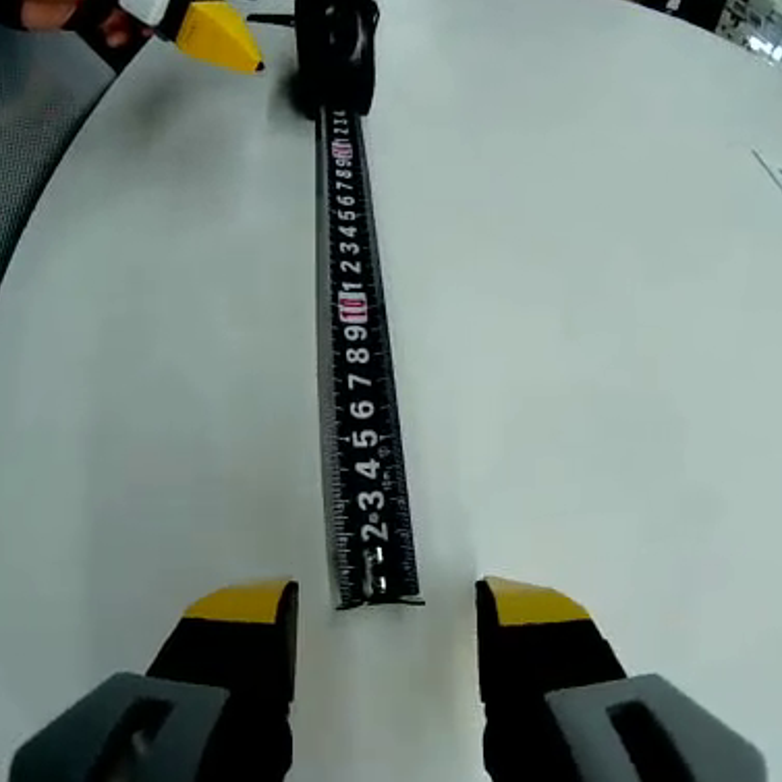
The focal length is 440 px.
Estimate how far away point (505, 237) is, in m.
0.188
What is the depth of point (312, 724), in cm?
11.1
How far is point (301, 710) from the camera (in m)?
0.113
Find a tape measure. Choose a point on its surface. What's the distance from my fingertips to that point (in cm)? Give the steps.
Where the fingertips would meet: pixel (386, 578), depth ≈ 12.5 cm
Tape measure: pixel (368, 511), depth ≈ 12.5 cm
Forward = object depth − fingertip depth = 12.5 − 12.5 = 0.0 cm
Right of the fingertips ≈ -0.6 cm
Down from the fingertips ≈ -2.2 cm
Straight-line distance = √(forward² + right² + down²) = √(0.0² + (-0.6)² + (-2.2)²) = 2.3 cm
